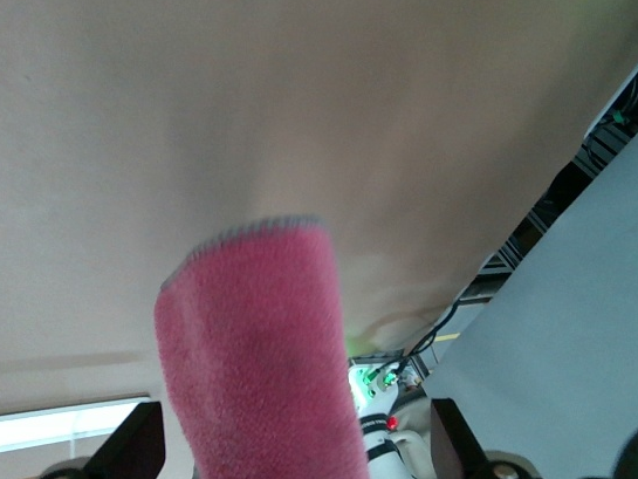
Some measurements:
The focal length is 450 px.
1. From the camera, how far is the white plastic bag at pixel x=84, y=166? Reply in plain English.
The camera can't see the white plastic bag from here.
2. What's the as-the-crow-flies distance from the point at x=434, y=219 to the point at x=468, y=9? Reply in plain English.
It's about 0.319 meters.
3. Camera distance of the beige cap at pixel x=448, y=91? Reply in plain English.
I don't see any beige cap in this image.
